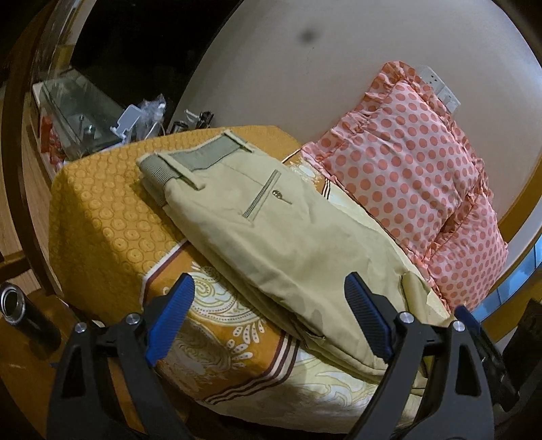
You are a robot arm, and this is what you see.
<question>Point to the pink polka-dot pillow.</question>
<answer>[407, 179]</answer>
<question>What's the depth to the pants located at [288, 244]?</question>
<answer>Approximately 16.3cm.</answer>
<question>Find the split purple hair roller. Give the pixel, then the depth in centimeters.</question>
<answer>This image doesn't seem to have a split purple hair roller in it.</answer>
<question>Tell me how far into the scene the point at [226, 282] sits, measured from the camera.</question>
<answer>13.4cm.</answer>
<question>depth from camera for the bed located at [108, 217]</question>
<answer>Close to 10.8cm.</answer>
